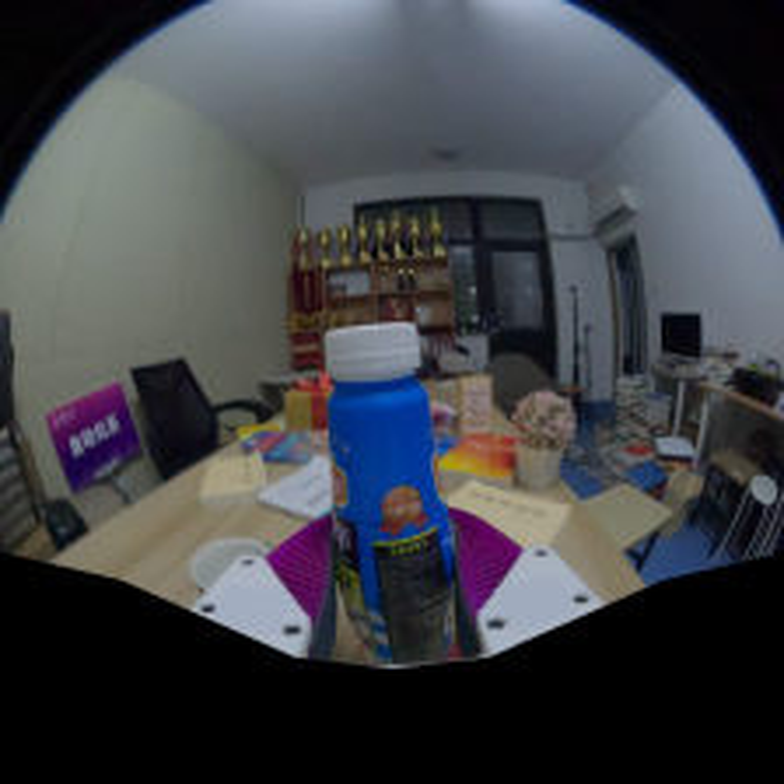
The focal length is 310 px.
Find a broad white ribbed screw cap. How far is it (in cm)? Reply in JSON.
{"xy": [372, 351], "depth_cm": 9.6}
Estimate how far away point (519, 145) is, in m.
2.169
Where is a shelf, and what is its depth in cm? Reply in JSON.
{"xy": [379, 295], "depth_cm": 325.8}
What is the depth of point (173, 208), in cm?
135.3
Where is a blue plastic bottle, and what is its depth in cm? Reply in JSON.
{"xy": [386, 491], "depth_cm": 9.6}
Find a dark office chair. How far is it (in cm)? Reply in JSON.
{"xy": [173, 407], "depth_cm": 130.3}
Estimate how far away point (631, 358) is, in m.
2.963
